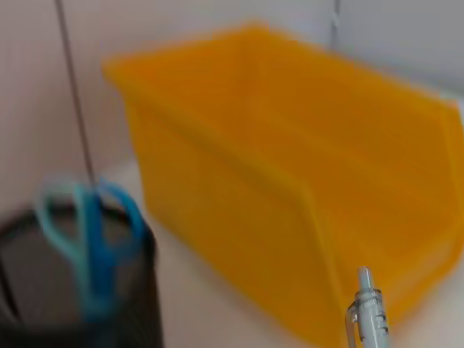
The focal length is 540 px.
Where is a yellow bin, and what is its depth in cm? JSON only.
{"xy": [256, 196], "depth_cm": 28.7}
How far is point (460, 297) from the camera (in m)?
0.361
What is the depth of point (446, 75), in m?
0.655
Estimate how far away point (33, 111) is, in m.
0.403
